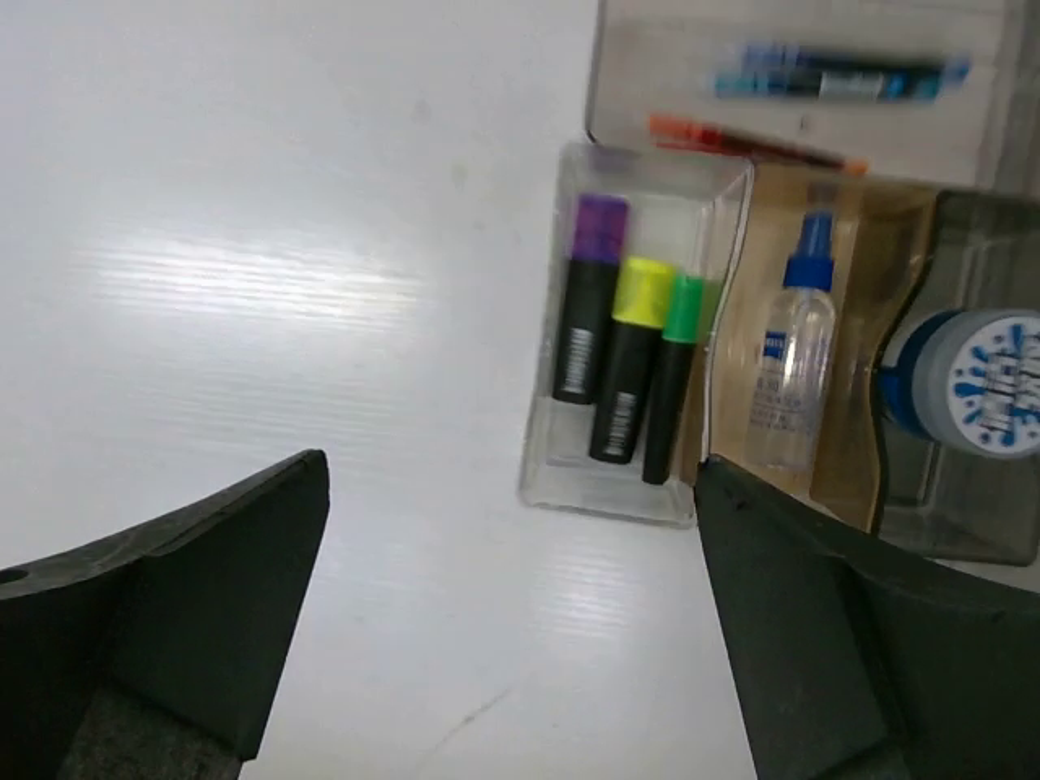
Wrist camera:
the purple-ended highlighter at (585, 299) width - 25 mm.
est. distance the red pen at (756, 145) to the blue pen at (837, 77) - 50 mm.
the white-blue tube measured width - 31 mm.
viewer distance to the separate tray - 322 mm.
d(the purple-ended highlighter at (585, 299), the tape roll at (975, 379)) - 173 mm.
